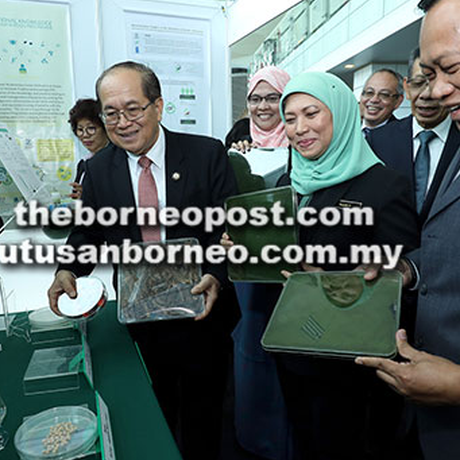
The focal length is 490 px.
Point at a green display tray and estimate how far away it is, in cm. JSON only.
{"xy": [336, 314], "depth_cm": 93.8}
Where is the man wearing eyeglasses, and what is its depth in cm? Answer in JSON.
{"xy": [162, 186], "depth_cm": 131.5}
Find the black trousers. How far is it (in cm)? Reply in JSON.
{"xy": [188, 389], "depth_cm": 134.6}
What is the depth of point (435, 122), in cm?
156.1
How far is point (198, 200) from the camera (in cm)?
130.6
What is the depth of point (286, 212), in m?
1.11
